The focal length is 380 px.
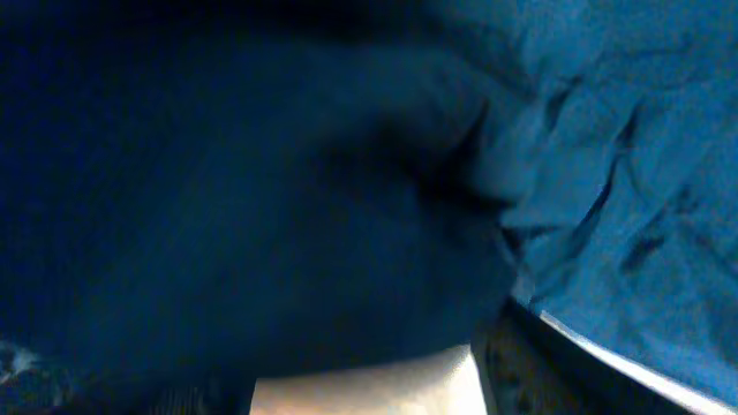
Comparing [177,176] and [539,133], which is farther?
[539,133]

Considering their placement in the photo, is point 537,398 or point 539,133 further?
point 539,133

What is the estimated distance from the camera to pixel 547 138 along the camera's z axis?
0.205m

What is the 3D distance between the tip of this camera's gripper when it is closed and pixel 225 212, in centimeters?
8.9

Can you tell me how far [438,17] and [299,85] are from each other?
0.235 feet

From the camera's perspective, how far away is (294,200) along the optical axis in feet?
0.532

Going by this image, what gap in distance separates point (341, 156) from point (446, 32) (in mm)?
76

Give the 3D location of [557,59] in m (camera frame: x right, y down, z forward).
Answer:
(0.097, -0.075, 0.189)

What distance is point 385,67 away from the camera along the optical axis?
175mm

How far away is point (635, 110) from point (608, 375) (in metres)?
0.195

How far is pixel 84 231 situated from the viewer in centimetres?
14.7

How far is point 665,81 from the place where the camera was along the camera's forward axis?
0.189 m

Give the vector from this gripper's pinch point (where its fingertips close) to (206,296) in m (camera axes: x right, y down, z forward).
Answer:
(-0.064, 0.002, 0.057)

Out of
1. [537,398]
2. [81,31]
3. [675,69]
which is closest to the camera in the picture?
[537,398]

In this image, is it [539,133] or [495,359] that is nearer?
[495,359]

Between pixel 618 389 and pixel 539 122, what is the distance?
0.577 ft

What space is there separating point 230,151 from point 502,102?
0.446ft

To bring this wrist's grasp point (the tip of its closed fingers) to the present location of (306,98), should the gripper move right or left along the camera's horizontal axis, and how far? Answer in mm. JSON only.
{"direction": "left", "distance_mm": 26}

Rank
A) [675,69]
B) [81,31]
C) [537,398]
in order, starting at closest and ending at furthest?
[537,398], [81,31], [675,69]

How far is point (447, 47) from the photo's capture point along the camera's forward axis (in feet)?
0.587

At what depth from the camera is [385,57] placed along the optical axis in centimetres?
17.5

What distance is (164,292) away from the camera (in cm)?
15.1

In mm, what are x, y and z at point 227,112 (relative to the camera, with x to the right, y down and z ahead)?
(-58, -40, 158)

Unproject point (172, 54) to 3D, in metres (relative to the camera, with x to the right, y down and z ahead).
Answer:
(-0.077, -0.061, 0.149)

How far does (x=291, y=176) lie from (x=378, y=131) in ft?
0.155

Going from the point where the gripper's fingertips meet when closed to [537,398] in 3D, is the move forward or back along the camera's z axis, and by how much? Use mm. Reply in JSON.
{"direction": "back", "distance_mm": 31}

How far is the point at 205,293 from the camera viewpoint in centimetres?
15.1
